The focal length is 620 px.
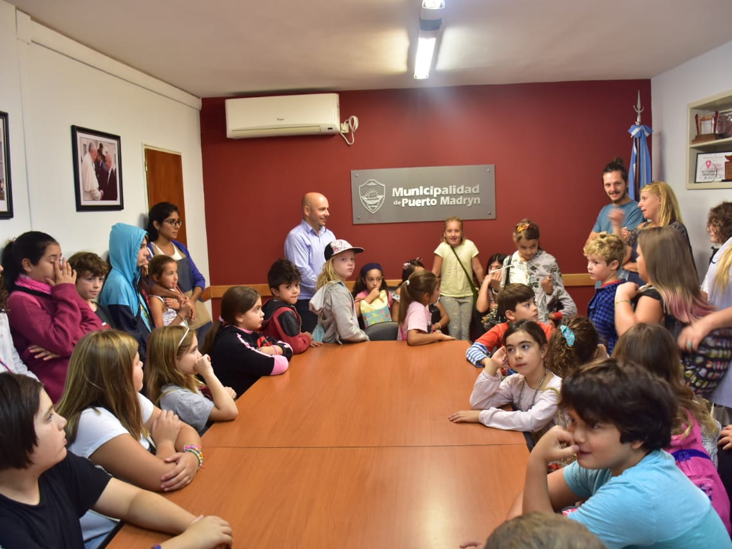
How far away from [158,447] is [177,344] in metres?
0.51

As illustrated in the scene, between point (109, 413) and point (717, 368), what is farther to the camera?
point (717, 368)

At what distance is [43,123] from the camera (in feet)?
12.0

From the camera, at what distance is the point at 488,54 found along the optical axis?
15.6 feet

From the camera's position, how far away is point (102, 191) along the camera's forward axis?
431 cm

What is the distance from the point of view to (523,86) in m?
5.98

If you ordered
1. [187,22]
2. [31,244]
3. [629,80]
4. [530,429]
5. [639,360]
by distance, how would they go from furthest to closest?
1. [629,80]
2. [187,22]
3. [31,244]
4. [530,429]
5. [639,360]

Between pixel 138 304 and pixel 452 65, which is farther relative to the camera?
pixel 452 65

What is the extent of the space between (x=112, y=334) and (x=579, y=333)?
1701 mm

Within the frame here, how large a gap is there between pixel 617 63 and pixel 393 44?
2.09m

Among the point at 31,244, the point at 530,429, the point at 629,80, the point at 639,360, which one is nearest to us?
the point at 639,360

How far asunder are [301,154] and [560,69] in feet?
8.41

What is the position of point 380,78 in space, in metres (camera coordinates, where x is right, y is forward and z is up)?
(0.13, 5.56, 1.77)

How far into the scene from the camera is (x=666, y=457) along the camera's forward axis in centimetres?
135

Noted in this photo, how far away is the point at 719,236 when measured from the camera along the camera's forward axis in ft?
13.8

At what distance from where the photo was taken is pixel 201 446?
222 centimetres

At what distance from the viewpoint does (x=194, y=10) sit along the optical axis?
3430 mm

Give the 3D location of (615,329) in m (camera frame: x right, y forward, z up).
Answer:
(1.24, 3.05, -0.28)

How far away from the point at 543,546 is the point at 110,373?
1512 millimetres

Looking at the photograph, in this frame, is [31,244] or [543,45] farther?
[543,45]

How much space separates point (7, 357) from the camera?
274 centimetres

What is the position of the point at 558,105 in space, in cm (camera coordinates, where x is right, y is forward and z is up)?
(188, 598, 165)

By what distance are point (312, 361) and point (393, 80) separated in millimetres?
3172
